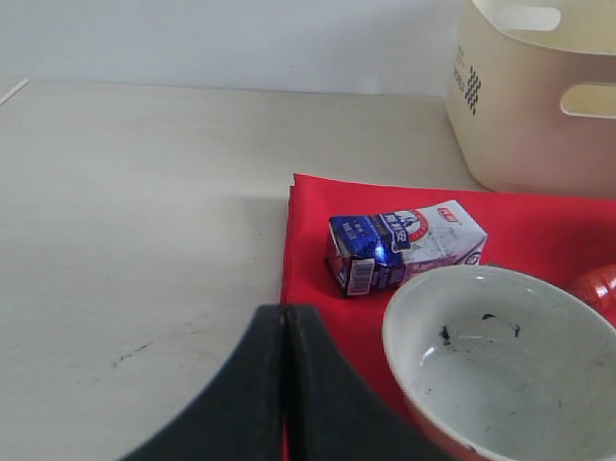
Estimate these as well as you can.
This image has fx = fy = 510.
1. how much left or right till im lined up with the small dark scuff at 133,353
The left/right displacement of the small dark scuff at 133,353 relative to the tool tip is 9.7 centimeters to the left.
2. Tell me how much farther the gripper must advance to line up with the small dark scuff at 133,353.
Looking down the gripper's axis, the fingertips are behind the small dark scuff at 133,353 by 16.9 centimeters.
